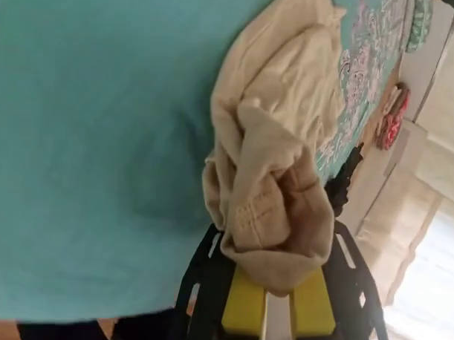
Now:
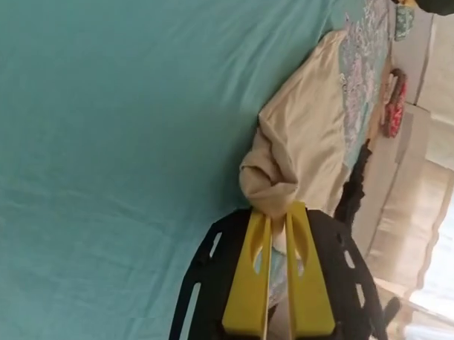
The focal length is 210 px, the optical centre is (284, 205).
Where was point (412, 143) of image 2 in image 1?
[403, 159]
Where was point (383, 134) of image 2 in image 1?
[377, 145]
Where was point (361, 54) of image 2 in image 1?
[371, 44]
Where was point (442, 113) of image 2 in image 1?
[439, 135]
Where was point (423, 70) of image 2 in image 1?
[427, 90]
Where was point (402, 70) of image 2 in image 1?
[407, 84]
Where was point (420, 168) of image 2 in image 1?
[407, 185]
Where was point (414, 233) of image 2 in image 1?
[391, 248]
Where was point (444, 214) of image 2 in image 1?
[423, 235]
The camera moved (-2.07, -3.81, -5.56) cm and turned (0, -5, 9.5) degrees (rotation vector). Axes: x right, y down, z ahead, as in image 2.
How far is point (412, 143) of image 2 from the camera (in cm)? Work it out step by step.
Match in image 1: (403, 159)
Lens distortion: too large to triangulate
Depth by eye ≈ 168.4 cm
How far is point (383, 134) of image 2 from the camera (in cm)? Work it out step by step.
Match in image 1: (377, 145)
Lens distortion: too large to triangulate
Depth by eye ≈ 170.9 cm
